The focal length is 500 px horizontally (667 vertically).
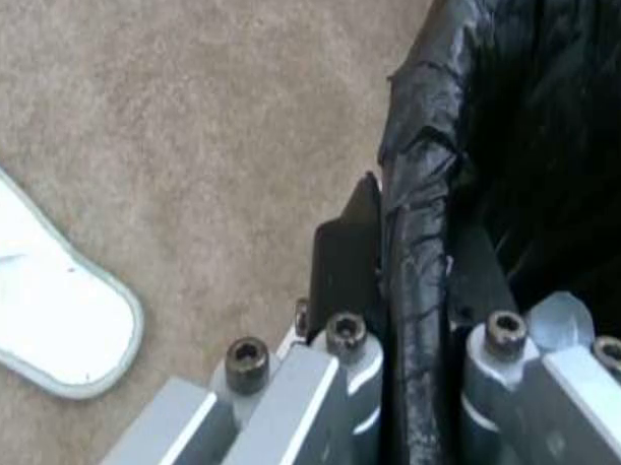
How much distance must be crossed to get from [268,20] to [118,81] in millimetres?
187

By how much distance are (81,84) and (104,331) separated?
0.754ft

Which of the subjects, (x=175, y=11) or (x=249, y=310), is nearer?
(x=249, y=310)

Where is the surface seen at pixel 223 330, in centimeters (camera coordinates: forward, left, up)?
(46.7, 7.9, -6.7)

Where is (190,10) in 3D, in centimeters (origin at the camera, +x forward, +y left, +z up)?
(61.7, 14.5, 20.4)

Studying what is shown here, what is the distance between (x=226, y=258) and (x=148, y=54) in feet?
0.720

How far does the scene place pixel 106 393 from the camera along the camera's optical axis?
0.435 metres

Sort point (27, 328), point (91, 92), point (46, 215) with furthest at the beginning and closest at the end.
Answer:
point (91, 92) > point (46, 215) > point (27, 328)

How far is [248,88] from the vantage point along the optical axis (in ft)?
1.905

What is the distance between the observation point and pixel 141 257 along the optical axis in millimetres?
486

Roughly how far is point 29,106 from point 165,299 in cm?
22.3

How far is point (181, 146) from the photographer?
0.540 meters

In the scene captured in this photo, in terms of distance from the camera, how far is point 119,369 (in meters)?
0.426

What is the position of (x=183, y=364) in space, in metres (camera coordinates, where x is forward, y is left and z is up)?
(0.451, 0.111, -0.087)

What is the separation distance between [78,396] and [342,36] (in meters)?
0.424

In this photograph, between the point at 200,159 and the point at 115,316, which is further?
the point at 200,159

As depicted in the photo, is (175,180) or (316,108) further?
(316,108)

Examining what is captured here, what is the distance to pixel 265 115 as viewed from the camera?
22.40 inches

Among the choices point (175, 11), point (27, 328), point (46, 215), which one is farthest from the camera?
point (175, 11)

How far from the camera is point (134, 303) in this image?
1.486 feet

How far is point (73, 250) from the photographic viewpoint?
0.470 meters

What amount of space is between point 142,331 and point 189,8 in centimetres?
31.5

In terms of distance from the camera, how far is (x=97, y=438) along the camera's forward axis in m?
0.421
